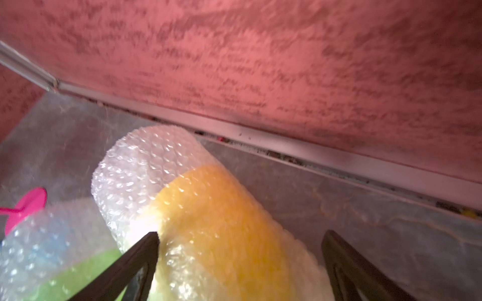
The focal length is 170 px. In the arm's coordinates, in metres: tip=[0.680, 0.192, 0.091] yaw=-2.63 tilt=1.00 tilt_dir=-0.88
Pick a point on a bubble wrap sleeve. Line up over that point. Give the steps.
Bubble wrap sleeve: at (163, 188)
Going straight down, the gripper lands at: (260, 245)
Error right in the picture ≈ -0.047 m
Error up in the picture ≈ 0.029 m
Picture right, in the arm's axes = (cos(yaw), sin(yaw)) = (cos(-2.63), sin(-2.63)) = (-0.872, -0.490)
Picture up, in the arm's axes = (-sin(yaw), cos(yaw)) = (0.490, -0.872)
Move = error right × picture right + error up × picture up = -0.047 × (-0.872, -0.490) + 0.029 × (0.490, -0.872) = (0.055, -0.002) m
Goal = tip + move = (0.680, 0.192) + (0.055, -0.002) = (0.735, 0.190) m
Distance to move = √(0.055² + (-0.002)²) = 0.055 m
Lined up already (within 0.02 m)? 0.055 ≥ 0.02, so no
